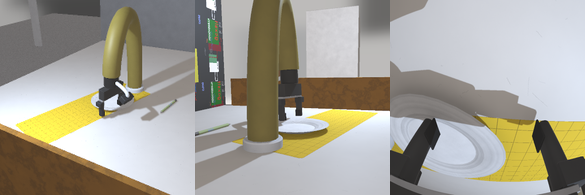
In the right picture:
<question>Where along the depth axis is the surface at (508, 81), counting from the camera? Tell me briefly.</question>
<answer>Estimated at 102 mm.</answer>
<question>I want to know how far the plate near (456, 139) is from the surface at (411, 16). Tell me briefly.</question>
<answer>Around 148 mm, point to point.</answer>
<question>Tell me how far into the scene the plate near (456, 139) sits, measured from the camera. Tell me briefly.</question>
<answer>About 146 mm from the camera.</answer>
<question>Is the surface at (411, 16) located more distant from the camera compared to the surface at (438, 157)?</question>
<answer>No</answer>
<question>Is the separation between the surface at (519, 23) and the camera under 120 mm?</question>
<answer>Yes</answer>
